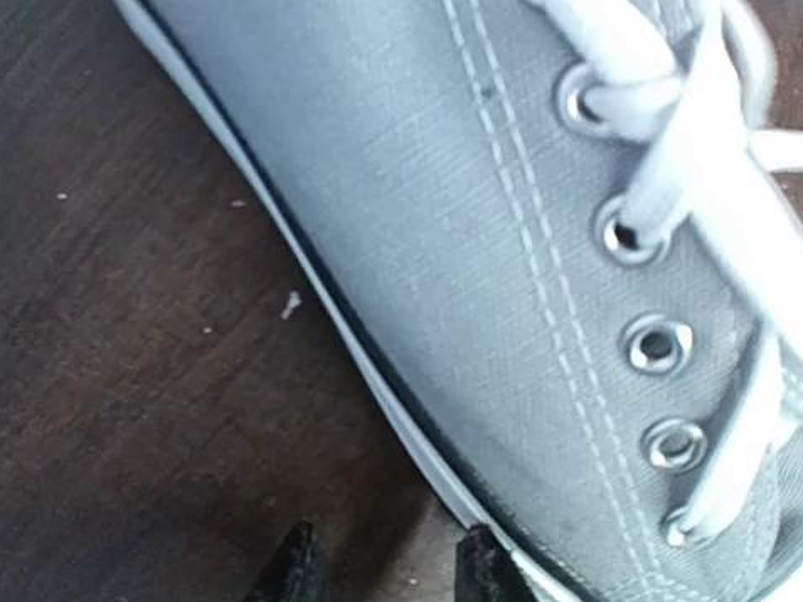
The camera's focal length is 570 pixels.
lens-to-shoe at pixel <483, 81> distance: 6.2 cm
the shoe at pixel <483, 81> lateral offset from the gripper axis: Right: 1.0 cm
